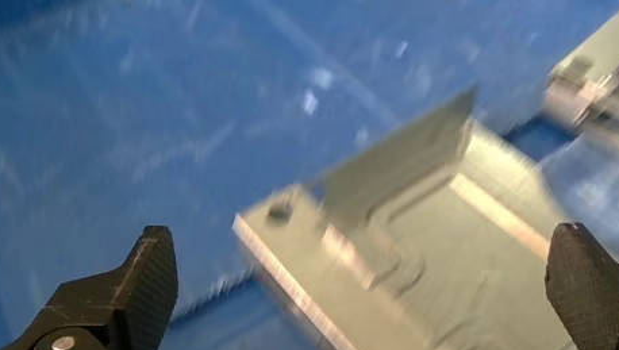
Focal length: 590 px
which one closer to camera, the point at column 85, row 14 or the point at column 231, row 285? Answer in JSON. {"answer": "point at column 231, row 285"}
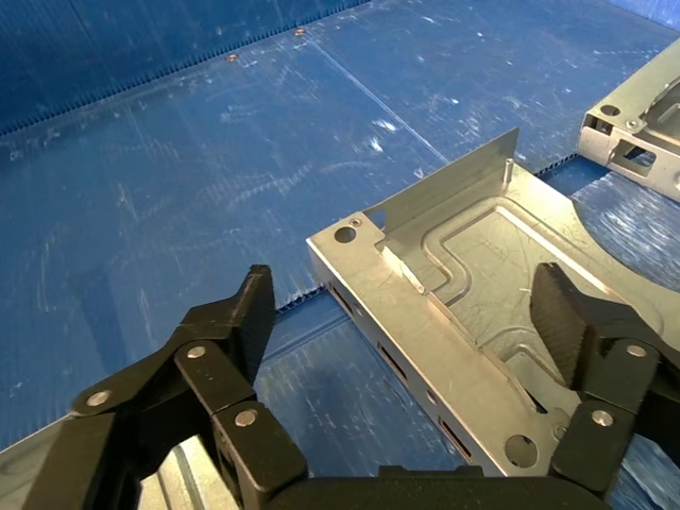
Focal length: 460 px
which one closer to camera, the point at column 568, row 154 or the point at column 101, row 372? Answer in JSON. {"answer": "point at column 101, row 372"}
